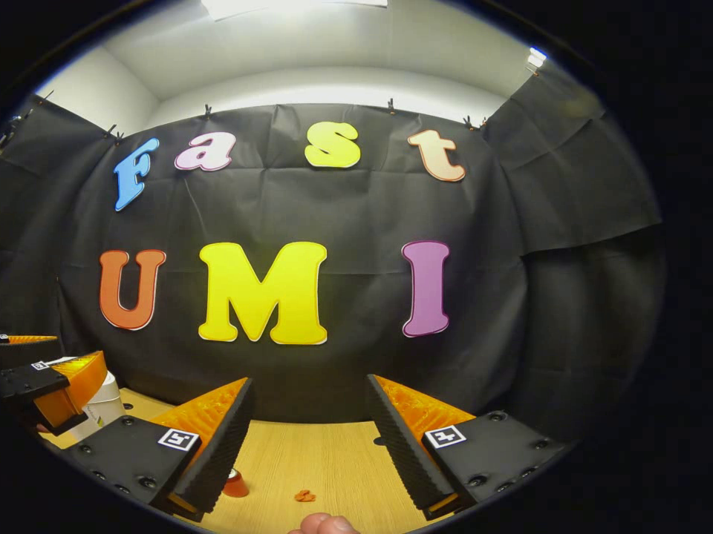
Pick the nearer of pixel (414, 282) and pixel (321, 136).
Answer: Pixel (414, 282).
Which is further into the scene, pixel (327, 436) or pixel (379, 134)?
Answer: Pixel (379, 134).
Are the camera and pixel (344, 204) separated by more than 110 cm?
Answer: No.
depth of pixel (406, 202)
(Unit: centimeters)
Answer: 74.0 cm.
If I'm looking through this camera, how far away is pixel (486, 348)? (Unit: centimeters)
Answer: 68.7 cm.
